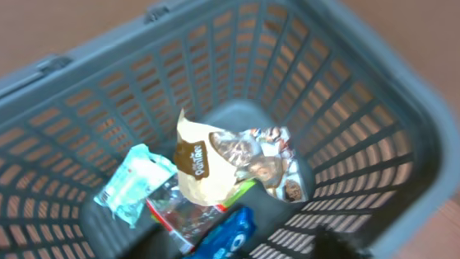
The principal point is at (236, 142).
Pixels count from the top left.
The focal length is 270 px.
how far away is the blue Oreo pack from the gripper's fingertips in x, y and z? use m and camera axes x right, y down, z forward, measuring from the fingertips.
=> -0.008, 0.104, 0.304
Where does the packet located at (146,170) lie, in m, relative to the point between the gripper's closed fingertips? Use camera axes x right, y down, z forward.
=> -0.137, 0.008, 0.316
